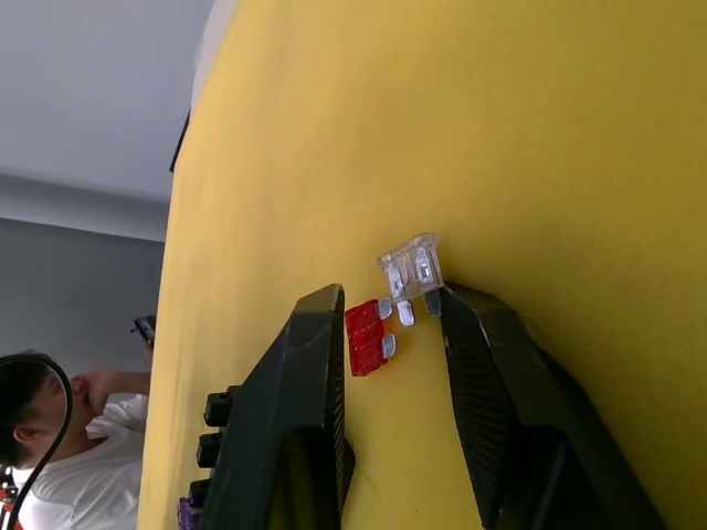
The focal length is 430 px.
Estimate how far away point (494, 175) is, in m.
0.092
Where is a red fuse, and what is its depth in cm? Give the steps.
Location: (362, 338)
Edges: (367, 301), (374, 370)
Apparent span = √((374 − 367)² + (370 − 301)²) = 69 px
True span ≈ 1.8 cm
Depth = focal length × true span ÷ apparent span = 430 × 1.8 ÷ 69 = 11.2 cm
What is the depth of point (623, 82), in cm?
7.1
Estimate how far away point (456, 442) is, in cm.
8.5
